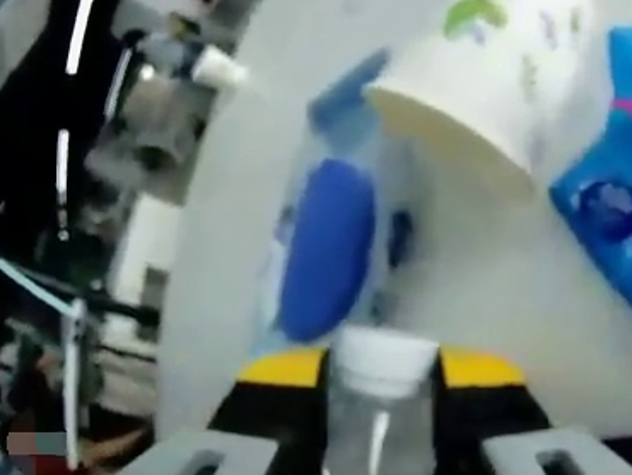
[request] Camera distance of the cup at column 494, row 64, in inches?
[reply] 3.2 inches
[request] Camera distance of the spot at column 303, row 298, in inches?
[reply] 8.1 inches
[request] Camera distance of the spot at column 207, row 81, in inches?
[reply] 23.7 inches
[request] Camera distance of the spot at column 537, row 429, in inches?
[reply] 2.4 inches
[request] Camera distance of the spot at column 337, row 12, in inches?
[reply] 13.6 inches
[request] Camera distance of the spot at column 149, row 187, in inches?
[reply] 157.1 inches
